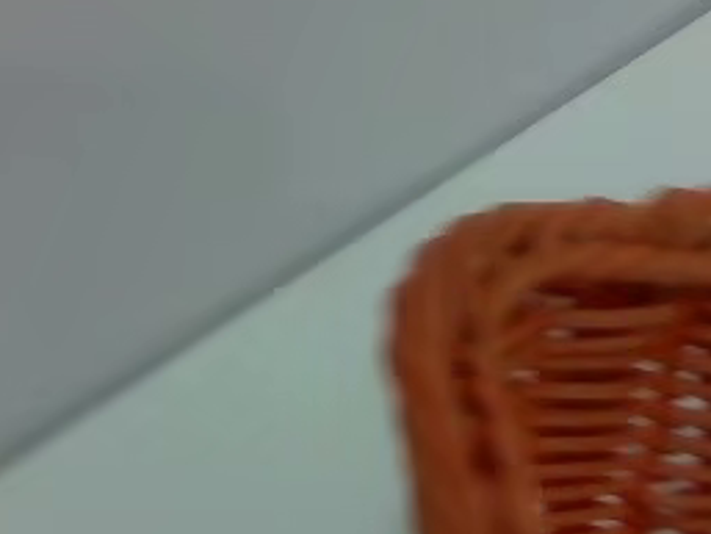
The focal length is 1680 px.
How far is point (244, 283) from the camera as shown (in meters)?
0.45

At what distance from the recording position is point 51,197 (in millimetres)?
393

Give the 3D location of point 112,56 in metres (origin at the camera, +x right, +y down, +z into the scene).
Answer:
(-0.054, -0.046, 0.377)

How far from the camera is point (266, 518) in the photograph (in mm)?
420

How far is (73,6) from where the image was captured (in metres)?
0.36

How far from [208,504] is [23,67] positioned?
5.03 inches

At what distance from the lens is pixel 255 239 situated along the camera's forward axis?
446mm

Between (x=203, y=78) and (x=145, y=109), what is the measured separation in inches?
0.63

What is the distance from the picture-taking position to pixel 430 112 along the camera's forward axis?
1.495ft

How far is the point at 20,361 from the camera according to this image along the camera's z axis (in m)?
0.42

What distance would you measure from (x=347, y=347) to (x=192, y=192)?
0.207 feet

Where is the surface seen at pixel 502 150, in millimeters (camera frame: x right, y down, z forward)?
(41, -32, 481)

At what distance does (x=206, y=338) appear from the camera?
0.46m

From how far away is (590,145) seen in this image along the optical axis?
47.5cm

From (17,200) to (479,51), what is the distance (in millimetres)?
134

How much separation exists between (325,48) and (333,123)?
0.084 ft

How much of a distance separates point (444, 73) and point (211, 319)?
0.295ft

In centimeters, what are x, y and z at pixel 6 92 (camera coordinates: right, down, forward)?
(-7.5, -3.8, 36.5)
